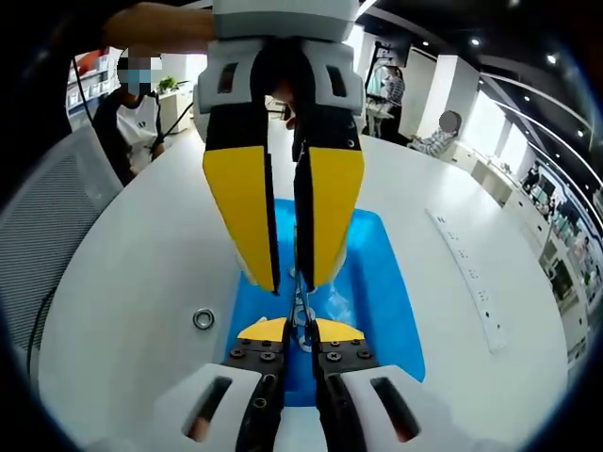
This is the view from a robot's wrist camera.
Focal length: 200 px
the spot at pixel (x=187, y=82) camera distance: 103.7 inches
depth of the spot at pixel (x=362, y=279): 7.5 inches
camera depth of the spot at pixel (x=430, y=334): 6.1 inches
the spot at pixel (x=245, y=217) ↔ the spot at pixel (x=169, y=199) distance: 10.1 inches
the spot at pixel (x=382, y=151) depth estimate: 21.4 inches
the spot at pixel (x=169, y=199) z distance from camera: 9.6 inches
